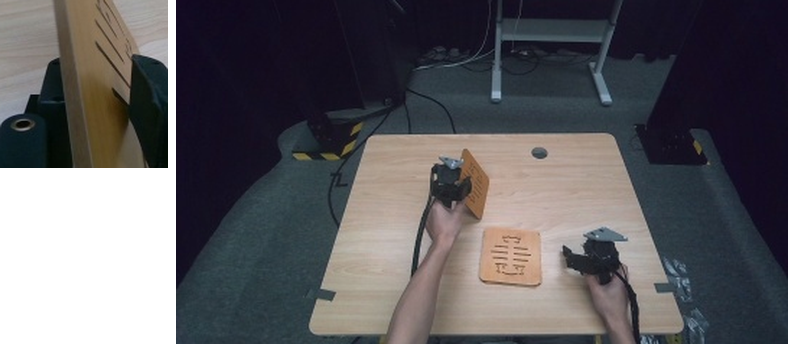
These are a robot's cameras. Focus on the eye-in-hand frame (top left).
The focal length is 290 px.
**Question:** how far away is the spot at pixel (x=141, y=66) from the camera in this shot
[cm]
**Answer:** 9.7 cm

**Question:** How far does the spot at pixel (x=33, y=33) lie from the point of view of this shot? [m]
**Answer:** 0.230 m

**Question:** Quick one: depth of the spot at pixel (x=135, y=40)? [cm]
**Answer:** 23.4 cm

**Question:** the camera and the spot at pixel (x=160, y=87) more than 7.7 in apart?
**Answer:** No

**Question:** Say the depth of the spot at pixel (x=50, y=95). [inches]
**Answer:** 3.2 in

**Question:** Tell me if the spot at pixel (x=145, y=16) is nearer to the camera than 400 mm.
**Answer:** Yes

